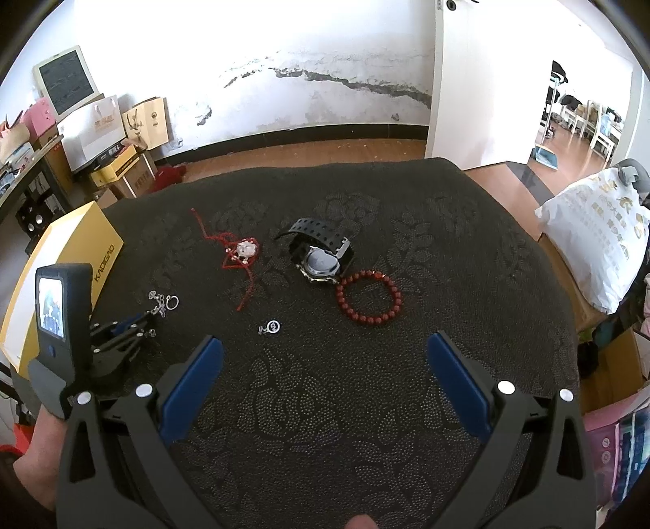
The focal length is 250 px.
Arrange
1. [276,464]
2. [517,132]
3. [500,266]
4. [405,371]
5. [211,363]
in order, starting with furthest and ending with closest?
[517,132] > [500,266] > [405,371] > [276,464] > [211,363]

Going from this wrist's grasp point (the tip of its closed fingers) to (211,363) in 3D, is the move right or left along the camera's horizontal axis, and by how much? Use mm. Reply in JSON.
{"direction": "left", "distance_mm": 50}

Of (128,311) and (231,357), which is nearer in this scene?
(231,357)

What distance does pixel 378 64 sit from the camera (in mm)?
1053

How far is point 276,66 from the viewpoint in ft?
3.481

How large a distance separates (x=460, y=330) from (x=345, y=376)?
12.5 cm

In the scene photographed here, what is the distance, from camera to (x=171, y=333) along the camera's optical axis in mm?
243

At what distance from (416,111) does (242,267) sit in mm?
1544

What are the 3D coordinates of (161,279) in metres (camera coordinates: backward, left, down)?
(-0.294, 0.232, 0.017)

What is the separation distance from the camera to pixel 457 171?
1.317ft

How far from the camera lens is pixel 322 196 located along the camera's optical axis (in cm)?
36.7

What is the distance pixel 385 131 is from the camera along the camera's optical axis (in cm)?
139.3

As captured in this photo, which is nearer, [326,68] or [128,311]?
[128,311]

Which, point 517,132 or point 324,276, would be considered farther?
point 517,132

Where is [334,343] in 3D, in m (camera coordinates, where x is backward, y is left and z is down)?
(-0.229, -0.008, 0.072)

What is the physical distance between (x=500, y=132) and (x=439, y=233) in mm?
1340

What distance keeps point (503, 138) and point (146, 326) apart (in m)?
1.750

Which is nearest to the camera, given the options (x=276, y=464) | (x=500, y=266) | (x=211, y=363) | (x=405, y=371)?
(x=211, y=363)

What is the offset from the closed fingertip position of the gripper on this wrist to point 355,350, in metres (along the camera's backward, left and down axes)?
(-0.093, -0.026, 0.041)

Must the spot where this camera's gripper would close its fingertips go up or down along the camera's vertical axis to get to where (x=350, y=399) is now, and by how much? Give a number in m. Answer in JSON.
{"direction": "down", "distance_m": 0.078}

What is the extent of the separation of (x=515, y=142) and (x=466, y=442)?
69.17 inches

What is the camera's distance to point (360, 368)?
211 mm

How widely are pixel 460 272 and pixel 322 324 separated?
0.560 feet

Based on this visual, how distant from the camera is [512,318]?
21.9 centimetres

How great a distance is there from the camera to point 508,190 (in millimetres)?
1082

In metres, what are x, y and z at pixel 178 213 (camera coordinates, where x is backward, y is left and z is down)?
(-0.383, 0.265, -0.096)

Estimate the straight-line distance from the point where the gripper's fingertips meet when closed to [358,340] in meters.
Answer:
0.109
